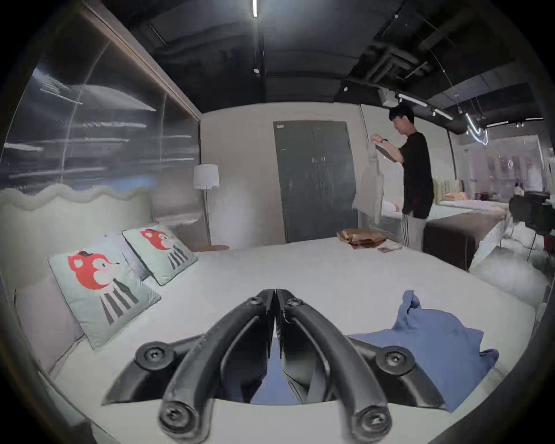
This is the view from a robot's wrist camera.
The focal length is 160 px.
Less than 200cm between the lens and pixel x=339, y=241? Answer yes or no. Answer: Yes.
How much distance separates the camera from pixel x=216, y=259? Use a full sentence. Answer: Along the camera's viewing axis, pixel x=216, y=259 is 107.3cm out.
I want to know how far pixel x=344, y=213 is from the camera. Use a full sentence. Answer: From the viewpoint of this photo, pixel x=344, y=213 is 295.6cm away.
Estimate the camera's range to pixel x=282, y=207. Use a full sentence. Answer: In this image, the depth of pixel x=282, y=207 is roughly 287.6cm.
